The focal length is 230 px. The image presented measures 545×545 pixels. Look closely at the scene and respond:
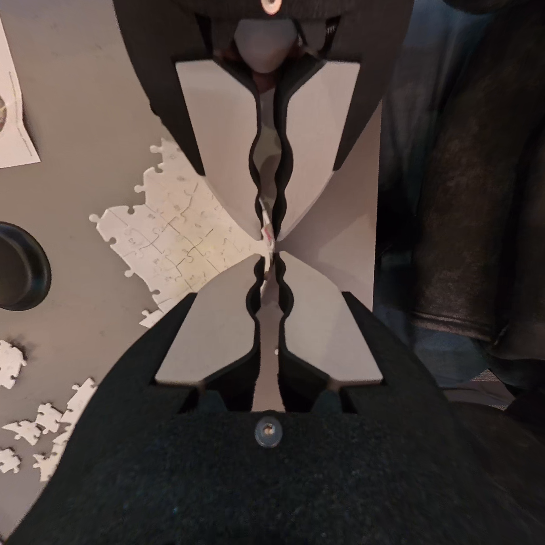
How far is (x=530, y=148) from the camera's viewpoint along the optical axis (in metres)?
0.20

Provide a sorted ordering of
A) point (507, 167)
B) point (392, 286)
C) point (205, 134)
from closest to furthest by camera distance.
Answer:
1. point (205, 134)
2. point (507, 167)
3. point (392, 286)

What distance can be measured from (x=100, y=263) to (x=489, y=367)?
0.47 m

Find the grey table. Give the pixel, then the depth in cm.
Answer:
(88, 88), 19.5 cm

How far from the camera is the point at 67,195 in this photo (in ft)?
0.70

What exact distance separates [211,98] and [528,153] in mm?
278

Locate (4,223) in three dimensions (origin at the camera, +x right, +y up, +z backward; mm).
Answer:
(-259, 47, -222)

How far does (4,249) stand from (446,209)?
44.0cm

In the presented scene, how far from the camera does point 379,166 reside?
0.30 metres

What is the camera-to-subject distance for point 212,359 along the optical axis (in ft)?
0.22

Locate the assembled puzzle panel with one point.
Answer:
(177, 245)

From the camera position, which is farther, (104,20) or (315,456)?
(104,20)

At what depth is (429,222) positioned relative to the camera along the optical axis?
0.845 feet

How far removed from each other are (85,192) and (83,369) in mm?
187

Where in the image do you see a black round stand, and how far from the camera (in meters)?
(18, 265), 0.218 meters

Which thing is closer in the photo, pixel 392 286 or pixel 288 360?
pixel 288 360

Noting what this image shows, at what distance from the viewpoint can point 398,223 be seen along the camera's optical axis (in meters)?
0.34

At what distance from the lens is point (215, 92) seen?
83mm

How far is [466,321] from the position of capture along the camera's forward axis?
242 mm

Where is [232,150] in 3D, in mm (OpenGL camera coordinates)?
(-17, 53, -99)
